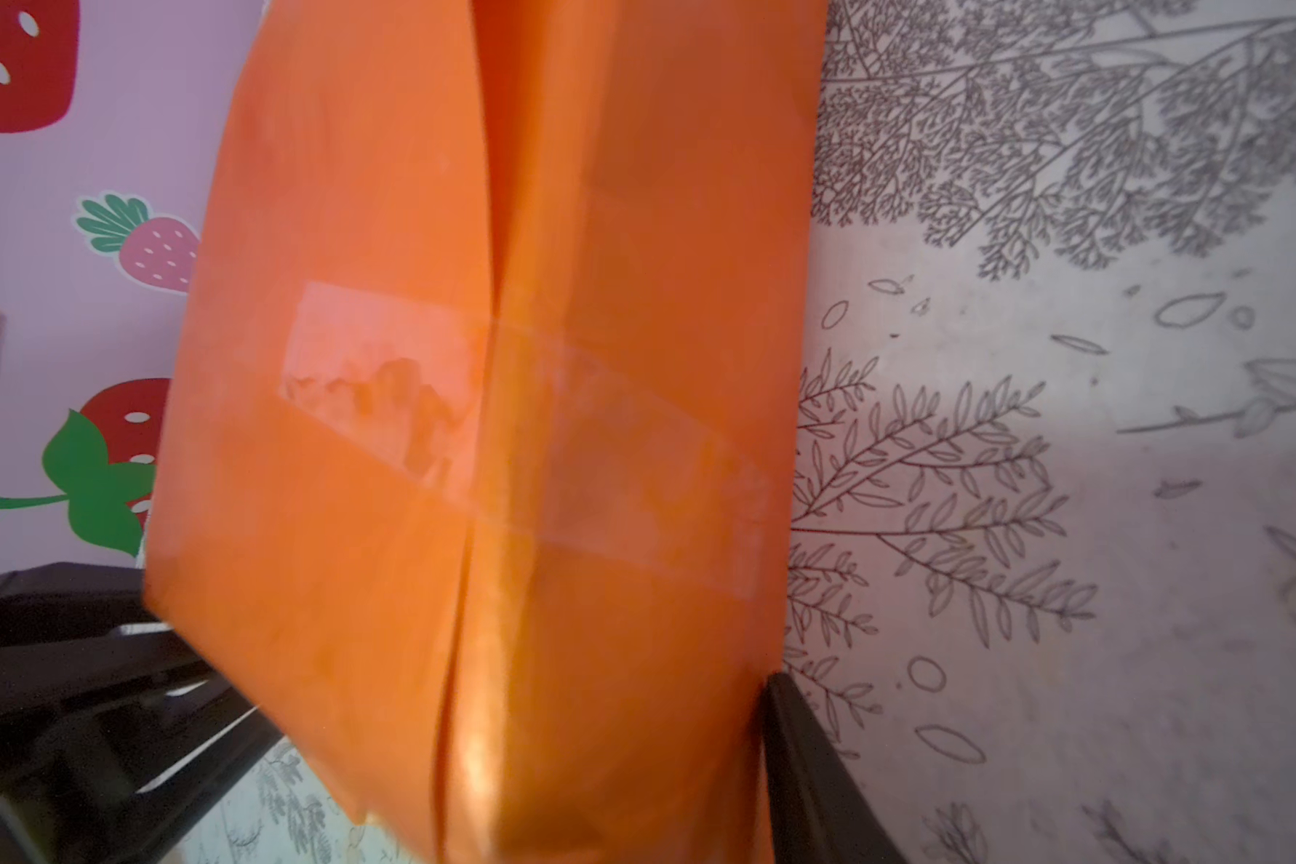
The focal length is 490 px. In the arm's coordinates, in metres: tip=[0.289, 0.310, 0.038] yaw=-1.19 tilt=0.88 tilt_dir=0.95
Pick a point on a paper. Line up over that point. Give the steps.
Paper: pixel (453, 529)
Where the gripper would land: (684, 704)
Error right in the image ≈ 0.002 m
Error up in the image ≈ 0.029 m
Image right, in the arm's axes = (cos(yaw), sin(yaw)) = (cos(-1.19), sin(-1.19)) = (0.372, -0.928)
Image up, in the arm's axes = (-sin(yaw), cos(yaw)) = (0.928, 0.372)
Move = error right · image right + error up · image up = 0.002 · (0.372, -0.928) + 0.029 · (0.928, 0.372) = (0.028, 0.009) m
Target = tip + move = (0.289, 0.310) + (0.028, 0.009) = (0.317, 0.319) m
Distance to move = √(0.028² + 0.009²) = 0.029 m
Lined up before moving (within 0.02 m)? 0.029 ≥ 0.02, so no
